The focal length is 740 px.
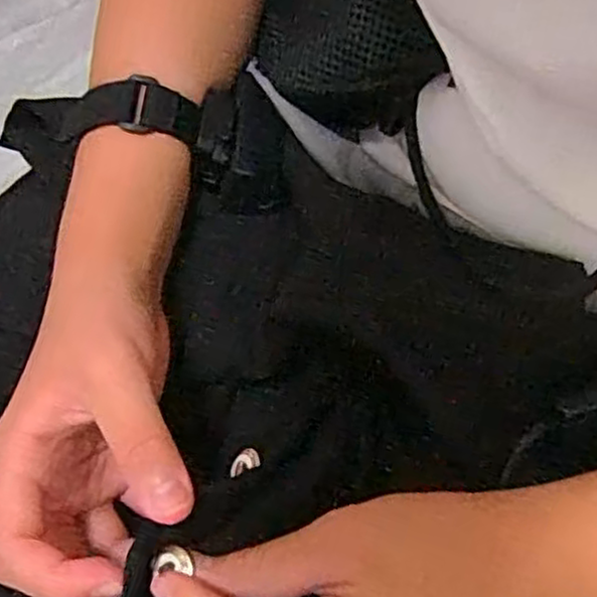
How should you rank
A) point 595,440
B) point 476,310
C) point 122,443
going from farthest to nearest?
point 476,310 → point 595,440 → point 122,443

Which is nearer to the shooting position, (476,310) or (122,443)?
(122,443)

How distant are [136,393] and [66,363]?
0.118 ft

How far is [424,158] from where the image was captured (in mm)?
350

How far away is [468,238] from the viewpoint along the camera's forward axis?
34.5 centimetres

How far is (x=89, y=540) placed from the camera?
316mm

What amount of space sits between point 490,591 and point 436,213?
0.166 meters

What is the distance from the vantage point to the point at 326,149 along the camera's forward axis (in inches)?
14.55

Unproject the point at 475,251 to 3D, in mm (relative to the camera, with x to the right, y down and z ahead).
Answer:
(80, -22, 343)

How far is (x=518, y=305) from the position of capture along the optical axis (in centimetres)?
33.1

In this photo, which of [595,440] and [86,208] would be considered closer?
[595,440]

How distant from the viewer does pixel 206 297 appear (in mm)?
371

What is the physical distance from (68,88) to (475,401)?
1005 millimetres

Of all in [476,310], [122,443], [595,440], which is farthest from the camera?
[476,310]

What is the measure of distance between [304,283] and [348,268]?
23 millimetres

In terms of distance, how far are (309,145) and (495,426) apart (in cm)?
16.0

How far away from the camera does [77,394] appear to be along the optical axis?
284 millimetres

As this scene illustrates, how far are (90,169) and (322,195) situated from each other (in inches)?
4.50

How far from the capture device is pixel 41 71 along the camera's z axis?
1.137 m

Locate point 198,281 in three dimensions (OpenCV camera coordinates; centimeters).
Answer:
(-5.0, -0.9, 37.1)

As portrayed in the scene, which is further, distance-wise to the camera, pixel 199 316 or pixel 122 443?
pixel 199 316

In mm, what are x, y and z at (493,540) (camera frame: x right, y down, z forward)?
(68, 84, 266)

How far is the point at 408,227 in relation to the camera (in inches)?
14.00
